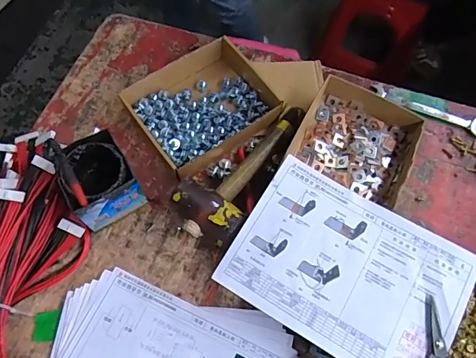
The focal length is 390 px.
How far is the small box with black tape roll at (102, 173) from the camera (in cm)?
57.7
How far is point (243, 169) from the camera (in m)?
0.595
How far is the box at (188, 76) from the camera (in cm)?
67.2
